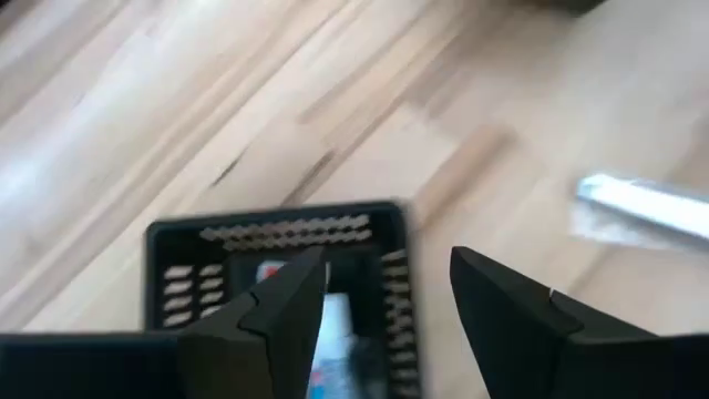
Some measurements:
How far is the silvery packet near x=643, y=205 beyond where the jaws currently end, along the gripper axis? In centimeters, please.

about 7.1 cm

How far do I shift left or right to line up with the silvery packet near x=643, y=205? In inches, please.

right: 5.2 in

